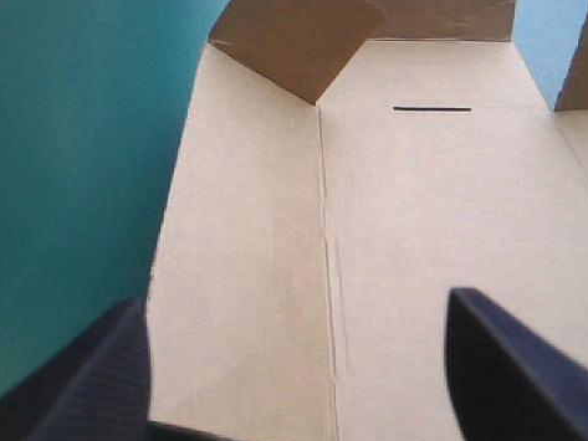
**Question:** I want the one farther from the camera, the spot at pixel (441, 257) or the spot at pixel (438, 96).
**Answer:** spot at pixel (438, 96)

**Question:** I want the one farther from the camera, the spot at pixel (36, 408) or the spot at pixel (327, 35).
**Answer:** spot at pixel (327, 35)

**Question:** I want the one farther from the camera, the spot at pixel (356, 199) or the spot at pixel (363, 304).
**Answer:** spot at pixel (356, 199)

**Question:** What's the spatial distance between the spot at pixel (438, 96) and the spot at pixel (422, 256) (centimeters)? Number only.
**Answer:** 18.0

**Question:** Distance from camera to the spot at pixel (422, 256): does it exceed 70 cm? (yes/no)
**Answer:** no

**Question:** What's the as-the-crow-flies distance from the spot at pixel (356, 199) to the spot at pixel (327, 35) (centimeters)? Number only.
**Answer:** 12.1

**Question:** How far is it from the spot at pixel (363, 304) over to the spot at pixel (441, 257) (centimeters)? Number only.
**Answer:** 6.1

